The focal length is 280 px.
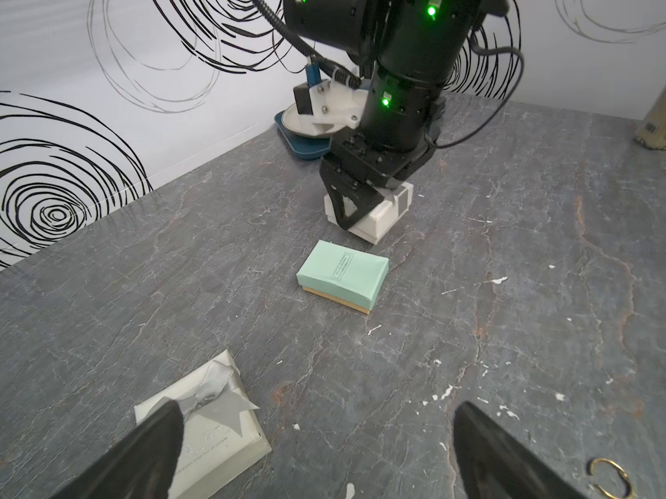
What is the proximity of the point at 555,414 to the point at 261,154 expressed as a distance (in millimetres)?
521

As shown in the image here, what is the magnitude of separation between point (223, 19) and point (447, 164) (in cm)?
46.6

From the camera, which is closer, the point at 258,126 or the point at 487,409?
the point at 487,409

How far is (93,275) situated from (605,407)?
53.7 cm

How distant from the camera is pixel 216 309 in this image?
29.9 centimetres

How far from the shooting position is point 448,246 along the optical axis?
1.067ft

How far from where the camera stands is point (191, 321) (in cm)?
29.1

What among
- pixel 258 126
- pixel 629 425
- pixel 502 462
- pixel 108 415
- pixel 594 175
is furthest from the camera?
pixel 258 126

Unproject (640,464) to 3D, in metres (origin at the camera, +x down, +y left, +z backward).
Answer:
(0.127, -0.193, -0.185)

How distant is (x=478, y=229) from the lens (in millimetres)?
338

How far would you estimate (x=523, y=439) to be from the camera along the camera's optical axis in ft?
0.65

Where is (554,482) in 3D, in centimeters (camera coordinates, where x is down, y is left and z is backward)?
(4.8, -4.9, -6.4)

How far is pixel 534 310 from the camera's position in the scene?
0.862ft

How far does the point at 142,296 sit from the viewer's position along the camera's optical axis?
1.058ft

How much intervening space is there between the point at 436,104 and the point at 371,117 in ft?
0.17

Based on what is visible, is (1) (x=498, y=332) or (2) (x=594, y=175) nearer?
(1) (x=498, y=332)

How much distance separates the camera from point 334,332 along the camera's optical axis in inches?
10.53

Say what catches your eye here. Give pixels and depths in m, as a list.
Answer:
- grey bow (227, 409): 0.190 m
- mint-green box (344, 276): 0.273 m
- grey ribbon (402, 201): 0.326 m
